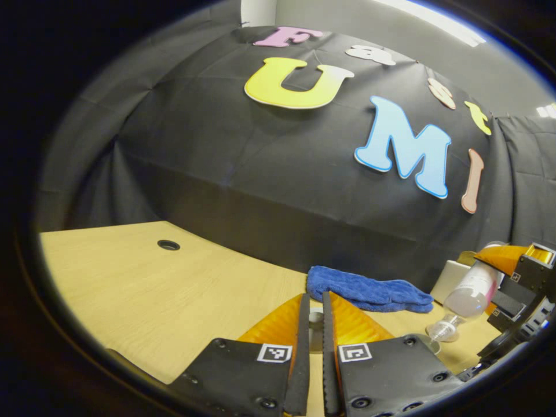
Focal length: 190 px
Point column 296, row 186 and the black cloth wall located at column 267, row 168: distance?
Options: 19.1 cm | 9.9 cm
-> 9.9 cm
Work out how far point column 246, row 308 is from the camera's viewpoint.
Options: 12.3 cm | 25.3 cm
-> 25.3 cm
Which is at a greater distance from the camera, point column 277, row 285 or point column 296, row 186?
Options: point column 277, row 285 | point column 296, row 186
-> point column 296, row 186
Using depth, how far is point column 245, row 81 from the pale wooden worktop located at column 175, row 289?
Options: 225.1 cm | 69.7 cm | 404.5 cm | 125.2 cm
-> 69.7 cm
